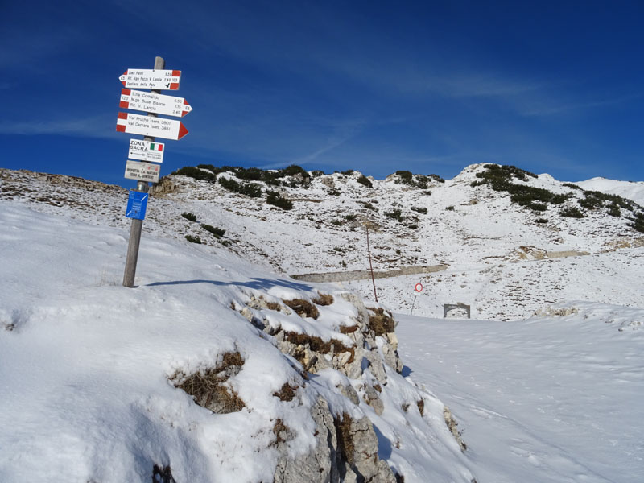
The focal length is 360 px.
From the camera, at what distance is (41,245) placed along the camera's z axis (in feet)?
23.2

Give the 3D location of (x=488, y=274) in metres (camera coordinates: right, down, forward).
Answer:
(14.95, 3.01, 32.16)

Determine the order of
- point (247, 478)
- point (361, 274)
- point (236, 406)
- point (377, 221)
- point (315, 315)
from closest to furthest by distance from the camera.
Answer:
point (247, 478) → point (236, 406) → point (315, 315) → point (361, 274) → point (377, 221)

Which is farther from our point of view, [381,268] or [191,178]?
[191,178]

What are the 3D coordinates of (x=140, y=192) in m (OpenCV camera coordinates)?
(-3.11, -0.83, 6.13)

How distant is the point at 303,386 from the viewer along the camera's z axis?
431cm

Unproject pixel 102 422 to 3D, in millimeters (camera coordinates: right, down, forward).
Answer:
(-1753, 1445, 2857)

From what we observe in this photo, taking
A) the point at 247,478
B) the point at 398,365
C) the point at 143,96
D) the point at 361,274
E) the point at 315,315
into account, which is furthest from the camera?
the point at 361,274

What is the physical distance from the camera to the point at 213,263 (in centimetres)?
924

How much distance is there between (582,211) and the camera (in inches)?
1774

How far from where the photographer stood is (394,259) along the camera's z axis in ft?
118

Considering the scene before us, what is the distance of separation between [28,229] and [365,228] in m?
36.8

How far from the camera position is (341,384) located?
5.71m

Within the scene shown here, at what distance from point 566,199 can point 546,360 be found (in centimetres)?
4527

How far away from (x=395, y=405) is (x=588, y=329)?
13.5 m

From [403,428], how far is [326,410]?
2.88m

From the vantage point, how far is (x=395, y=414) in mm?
6707

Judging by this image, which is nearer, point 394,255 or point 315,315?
point 315,315

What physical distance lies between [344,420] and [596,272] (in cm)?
3385

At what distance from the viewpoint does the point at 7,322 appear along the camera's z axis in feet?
13.3

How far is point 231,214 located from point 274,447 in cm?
3608

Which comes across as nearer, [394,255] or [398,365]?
[398,365]

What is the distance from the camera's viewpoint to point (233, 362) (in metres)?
4.23
